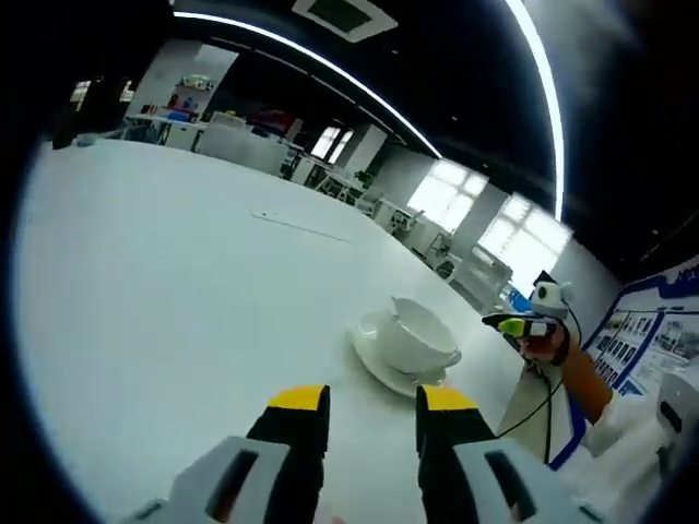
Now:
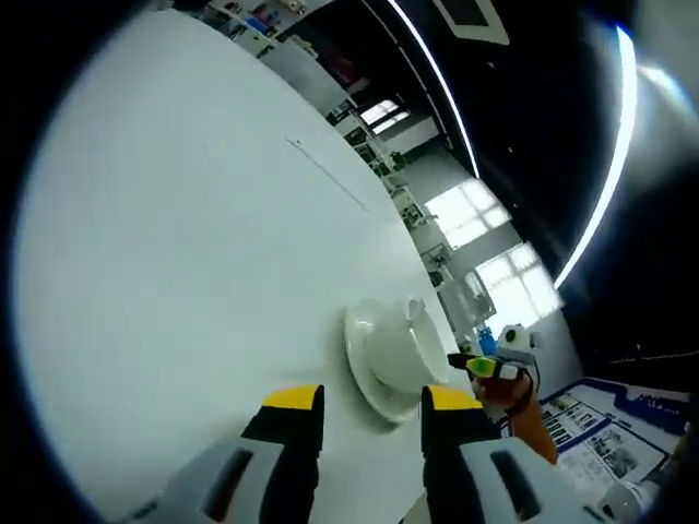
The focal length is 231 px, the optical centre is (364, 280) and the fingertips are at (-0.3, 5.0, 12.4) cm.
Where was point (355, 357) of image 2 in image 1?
[370, 360]
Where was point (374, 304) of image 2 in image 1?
[372, 315]
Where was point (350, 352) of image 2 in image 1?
[364, 358]
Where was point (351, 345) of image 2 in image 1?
[362, 354]
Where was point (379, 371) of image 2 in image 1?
[399, 364]
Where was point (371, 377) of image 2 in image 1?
[392, 371]
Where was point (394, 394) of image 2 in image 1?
[420, 377]
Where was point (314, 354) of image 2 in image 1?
[332, 369]
